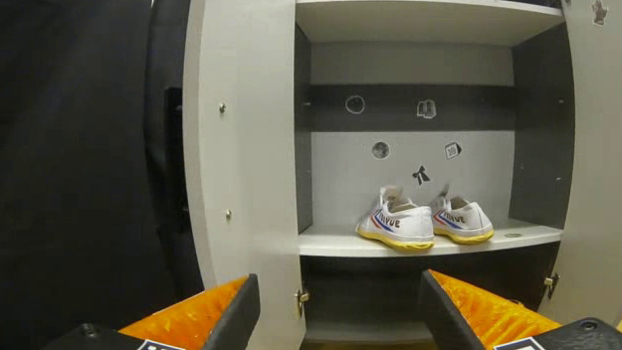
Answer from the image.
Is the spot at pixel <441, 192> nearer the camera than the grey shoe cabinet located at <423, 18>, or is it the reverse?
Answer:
grey shoe cabinet located at <423, 18>
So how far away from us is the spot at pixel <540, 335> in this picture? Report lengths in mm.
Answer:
70
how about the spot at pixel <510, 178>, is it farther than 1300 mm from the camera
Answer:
no
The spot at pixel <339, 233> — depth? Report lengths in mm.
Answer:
665
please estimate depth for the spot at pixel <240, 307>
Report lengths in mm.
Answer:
131
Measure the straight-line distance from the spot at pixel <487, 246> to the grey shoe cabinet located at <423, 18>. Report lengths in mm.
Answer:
490
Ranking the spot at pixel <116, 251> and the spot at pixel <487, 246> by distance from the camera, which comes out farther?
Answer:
spot at pixel <116, 251>
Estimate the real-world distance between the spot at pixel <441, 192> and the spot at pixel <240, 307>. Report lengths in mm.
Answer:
700
